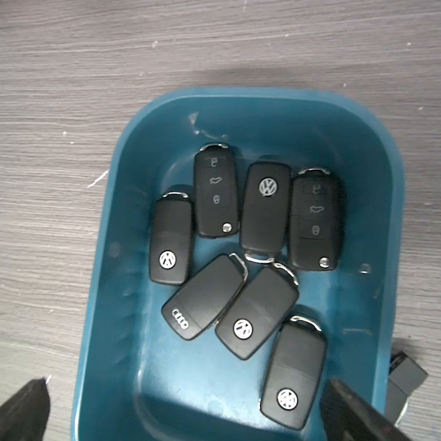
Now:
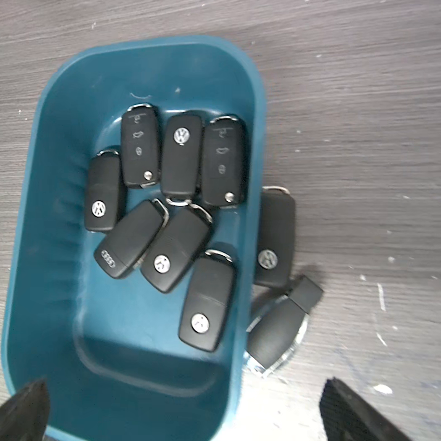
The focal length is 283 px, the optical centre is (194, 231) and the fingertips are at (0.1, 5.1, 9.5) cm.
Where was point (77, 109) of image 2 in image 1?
[152, 149]
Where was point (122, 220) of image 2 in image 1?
[196, 275]
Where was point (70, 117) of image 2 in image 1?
[145, 157]
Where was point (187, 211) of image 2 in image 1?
[271, 271]
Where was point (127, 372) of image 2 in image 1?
[193, 440]
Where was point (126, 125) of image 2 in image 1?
[201, 167]
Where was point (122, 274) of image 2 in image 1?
[195, 336]
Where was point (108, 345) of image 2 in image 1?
[172, 407]
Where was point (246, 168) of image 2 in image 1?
[342, 230]
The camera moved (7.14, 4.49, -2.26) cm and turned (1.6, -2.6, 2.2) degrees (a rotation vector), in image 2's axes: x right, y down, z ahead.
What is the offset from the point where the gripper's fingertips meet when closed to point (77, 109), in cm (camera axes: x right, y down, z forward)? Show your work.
Match in image 1: (152, 149)
Lens distortion: small
Corrected for the turn = (152, 149) rotated by (-1.6, 2.6, -2.2) degrees = (162, 159)
Parallax in x = 162 - 77 = 85 px
Pixels from centre = 162 - 194 = -32 px
Depth = (focal length · move right - pixels from centre · move ahead) / parallax = (283 · 7.14 - (-32) · (-2.26)) / 85 = (2020.62 - 72.32) / 85 = 1948.3 / 85 = 22.9 cm
Right of the camera ≈ -9.5 cm
Down from the camera ≈ -9.2 cm
Offset = (right, down, depth) - fingertips = (-9.5, -9.2, 22.9) - (0.1, 5.1, 9.5) = (-9.6, -14.3, 13.4) cm
Between the fingers? no
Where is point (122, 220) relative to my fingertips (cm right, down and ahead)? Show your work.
Match in image 1: (196, 275)
Lens distortion: small
Corrected for the turn = (196, 275) rotated by (-1.6, 2.6, -2.2) degrees = (211, 283)
Parallax in x = 211 - 122 = 89 px
Pixels from centre = 211 - 194 = 17 px
Depth = (focal length · move right - pixels from centre · move ahead) / parallax = (283 · 7.14 - 17 · (-2.26)) / 89 = (2020.62 - (-38.42)) / 89 = 2059.04 / 89 = 23.1 cm
Right of the camera = (x - centre x) · depth / focal length = (122 - 194) · 23.1 / 283 = -5.9 cm
Down from the camera = (y - centre y) · depth / focal length = (220 - 231) · 23.1 / 283 = -0.9 cm
Offset = (right, down, depth) - fingertips = (-5.9, -0.9, 23.1) - (0.1, 5.1, 9.5) = (-6.0, -6.0, 13.6) cm
Between the fingers? no
